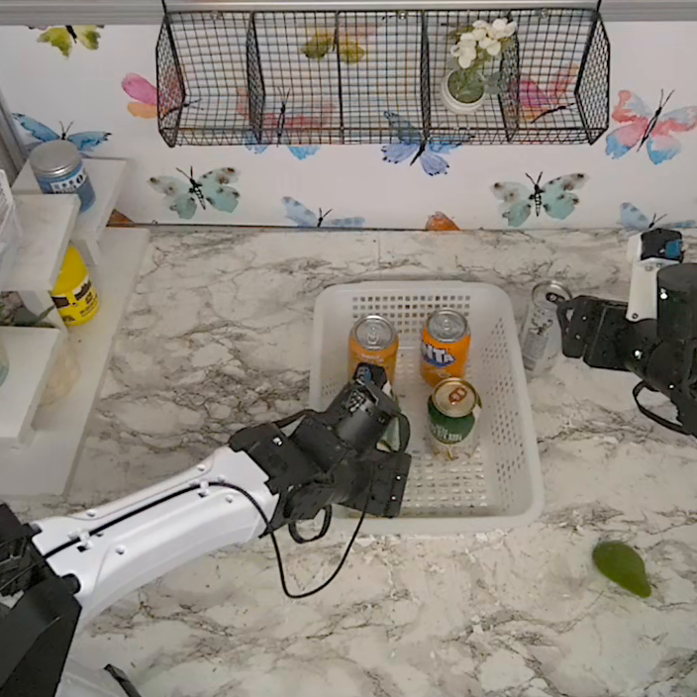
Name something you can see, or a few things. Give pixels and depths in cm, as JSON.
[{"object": "white flowers in vase", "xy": [463, 87], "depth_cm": 97.4}, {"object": "green leaf", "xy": [617, 557], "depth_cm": 87.8}]
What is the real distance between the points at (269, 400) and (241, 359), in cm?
8.4
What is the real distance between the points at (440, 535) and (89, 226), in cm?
62.1
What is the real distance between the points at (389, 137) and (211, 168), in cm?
30.0
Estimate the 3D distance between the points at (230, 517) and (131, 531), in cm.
7.8
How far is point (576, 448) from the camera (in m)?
0.986
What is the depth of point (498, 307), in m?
1.009
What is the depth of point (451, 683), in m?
0.807
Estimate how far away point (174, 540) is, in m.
0.509
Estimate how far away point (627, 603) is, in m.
0.855
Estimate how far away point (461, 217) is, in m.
1.233
